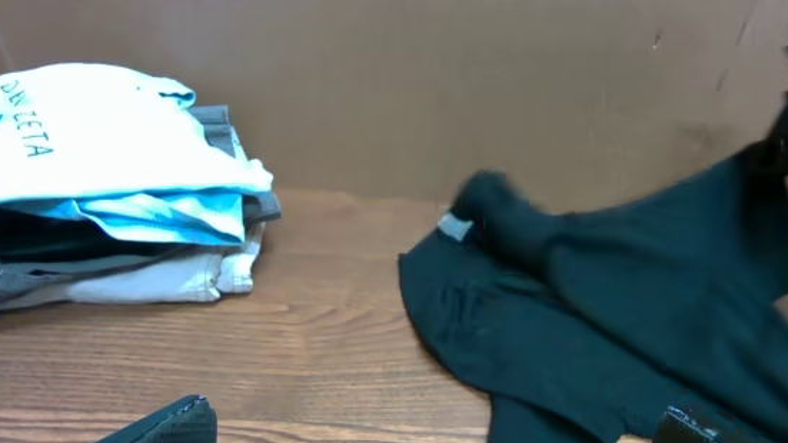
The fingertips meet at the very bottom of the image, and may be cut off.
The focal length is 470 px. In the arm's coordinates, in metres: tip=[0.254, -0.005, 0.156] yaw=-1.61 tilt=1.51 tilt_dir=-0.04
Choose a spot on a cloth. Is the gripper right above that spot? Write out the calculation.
Cloth: at (625, 315)
Where the gripper would land: below the image
Gap right in the image ≈ 0.184 m
Gap up in the image ≈ 0.265 m
Image right, in the arm's axes = (cos(yaw), sin(yaw)) = (cos(-1.61), sin(-1.61)) = (-0.039, -0.999)
Image up, in the arm's axes = (-sin(yaw), cos(yaw)) = (0.999, -0.039)
Move = gap right × image right + gap up × image up = 0.184 × (-0.039, -0.999) + 0.265 × (0.999, -0.039) = (0.258, -0.194) m
Target = tip + move = (0.254, -0.005) + (0.258, -0.194) = (0.512, -0.199) m
Length of the move = √(0.258² + (-0.194)²) = 0.323 m
Lined up (within 0.02 m)? 0.323 ≥ 0.02, so no
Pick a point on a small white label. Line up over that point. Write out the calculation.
Small white label: at (455, 227)
Where the gripper would land: below the image
Gap right in the image ≈ 0.033 m
Gap up in the image ≈ 0.385 m
Image right, in the arm's axes = (cos(yaw), sin(yaw)) = (cos(-1.61), sin(-1.61)) = (-0.039, -0.999)
Image up, in the arm's axes = (-sin(yaw), cos(yaw)) = (0.999, -0.039)
Move = gap right × image right + gap up × image up = 0.033 × (-0.039, -0.999) + 0.385 × (0.999, -0.039) = (0.383, -0.048) m
Target = tip + move = (0.254, -0.005) + (0.383, -0.048) = (0.637, -0.053) m
Length of the move = √(0.383² + (-0.048)²) = 0.386 m
Lined up before moving (within 0.02 m)? 0.386 ≥ 0.02, so no
